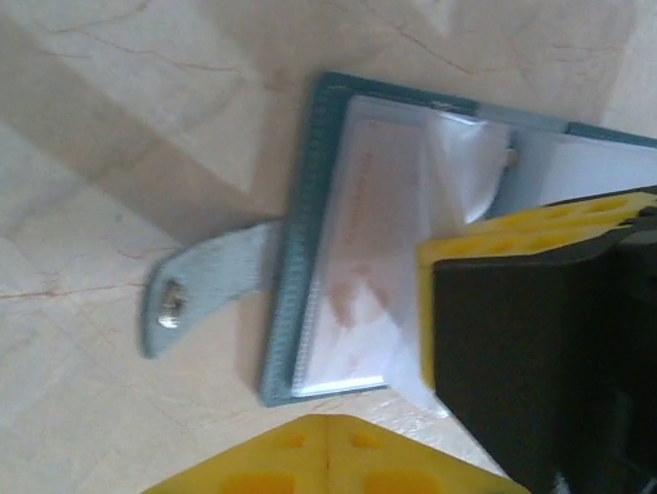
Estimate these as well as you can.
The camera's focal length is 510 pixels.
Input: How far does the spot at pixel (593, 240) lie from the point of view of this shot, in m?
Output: 0.10 meters.
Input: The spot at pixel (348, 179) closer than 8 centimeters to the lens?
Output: No.
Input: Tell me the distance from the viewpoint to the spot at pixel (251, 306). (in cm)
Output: 15 centimeters.
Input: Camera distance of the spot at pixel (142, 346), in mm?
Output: 139 millimeters.
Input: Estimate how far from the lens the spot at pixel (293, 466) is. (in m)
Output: 0.07 meters.
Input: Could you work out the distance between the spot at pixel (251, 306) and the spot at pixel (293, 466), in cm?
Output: 8 centimeters.
